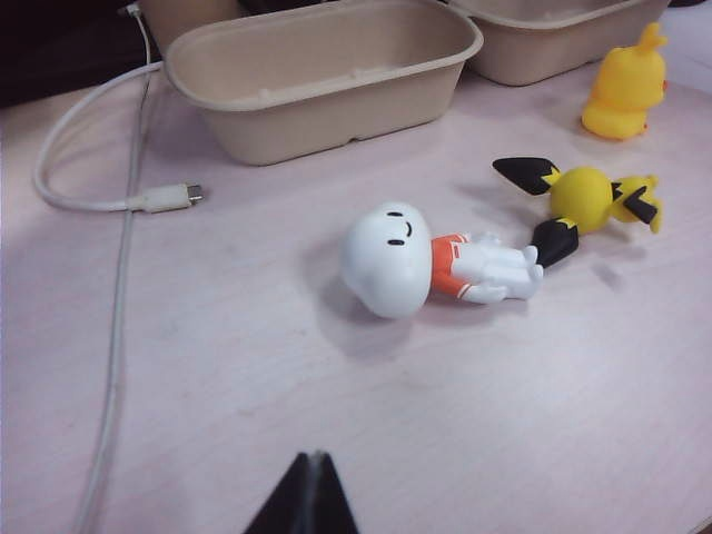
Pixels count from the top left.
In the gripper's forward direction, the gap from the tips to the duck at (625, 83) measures 0.24 metres.
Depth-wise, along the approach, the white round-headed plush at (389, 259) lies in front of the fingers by 0.11 metres.
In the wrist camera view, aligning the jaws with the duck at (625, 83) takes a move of 0.15 metres to the right and 0.03 metres up.
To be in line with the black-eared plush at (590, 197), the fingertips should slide 0.11 metres to the right.
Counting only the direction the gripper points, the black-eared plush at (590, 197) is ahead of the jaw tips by 0.16 metres.
